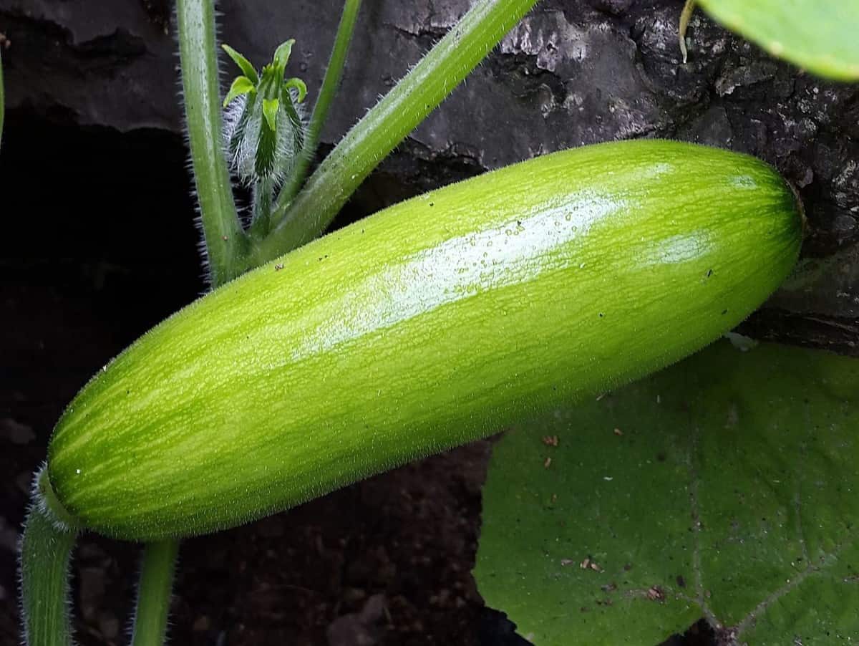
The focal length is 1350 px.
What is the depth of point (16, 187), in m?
0.505
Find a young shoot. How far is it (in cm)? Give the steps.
Pixel: (265, 126)
Edges: (261, 231), (283, 42)
Size in pixels = sqrt((283 - 261)**2 + (231 - 42)**2) = 190 px
True size ~ 5.4 cm
Distance = focal length * true size / size in pixels = 1350 * 5.4 / 190 = 38.4 cm
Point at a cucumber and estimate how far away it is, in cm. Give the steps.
Pixel: (424, 331)
Edges: (52, 476), (789, 193)
Size in pixels = sqrt((789 - 52)**2 + (476 - 193)**2) = 789 px
True size ~ 20.5 cm
Distance = focal length * true size / size in pixels = 1350 * 20.5 / 789 = 35.1 cm
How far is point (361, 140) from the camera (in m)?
0.393
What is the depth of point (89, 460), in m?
0.369
